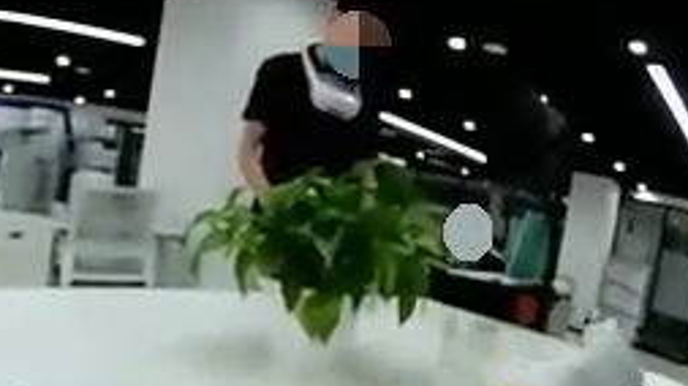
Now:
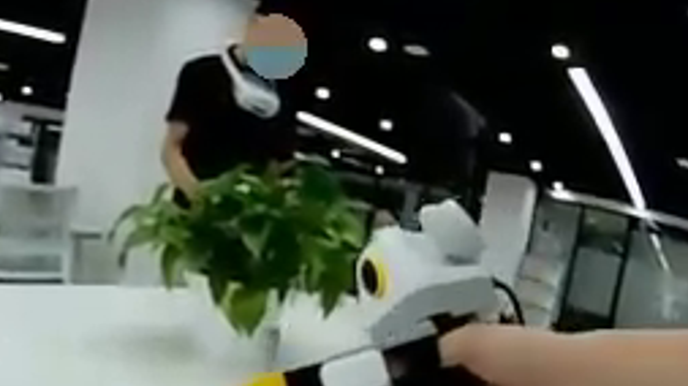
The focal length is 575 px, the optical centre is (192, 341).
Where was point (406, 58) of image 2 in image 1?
[485, 56]
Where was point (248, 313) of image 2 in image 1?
[322, 320]
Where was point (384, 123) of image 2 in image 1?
[468, 124]
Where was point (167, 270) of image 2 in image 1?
[241, 275]
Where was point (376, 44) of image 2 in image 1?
[455, 43]
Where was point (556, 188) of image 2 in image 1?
[639, 190]
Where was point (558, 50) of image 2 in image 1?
[636, 45]
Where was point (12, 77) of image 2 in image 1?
[94, 80]
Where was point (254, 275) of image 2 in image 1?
[326, 282]
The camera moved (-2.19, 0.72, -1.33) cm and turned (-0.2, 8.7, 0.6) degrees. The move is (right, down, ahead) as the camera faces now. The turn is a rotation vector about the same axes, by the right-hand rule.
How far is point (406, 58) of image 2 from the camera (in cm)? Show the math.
Same point in image 1: (485, 56)
Lens distortion: too large to triangulate
Depth: about 391.7 cm
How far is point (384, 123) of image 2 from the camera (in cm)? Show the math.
Same point in image 1: (468, 124)
Lens distortion: too large to triangulate
Depth: about 484.6 cm
